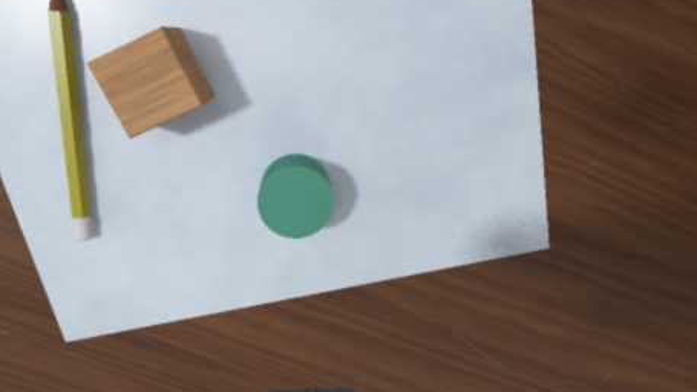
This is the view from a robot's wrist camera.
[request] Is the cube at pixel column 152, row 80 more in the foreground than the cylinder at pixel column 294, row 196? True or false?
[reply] True
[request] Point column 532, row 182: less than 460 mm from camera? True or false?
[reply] True
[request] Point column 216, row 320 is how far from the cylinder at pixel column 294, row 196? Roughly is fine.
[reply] About 11 cm apart.
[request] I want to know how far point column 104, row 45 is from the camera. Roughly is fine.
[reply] I'd estimate 25 cm.
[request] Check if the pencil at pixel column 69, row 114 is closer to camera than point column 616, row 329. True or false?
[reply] True
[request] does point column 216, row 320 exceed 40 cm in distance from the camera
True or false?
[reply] False
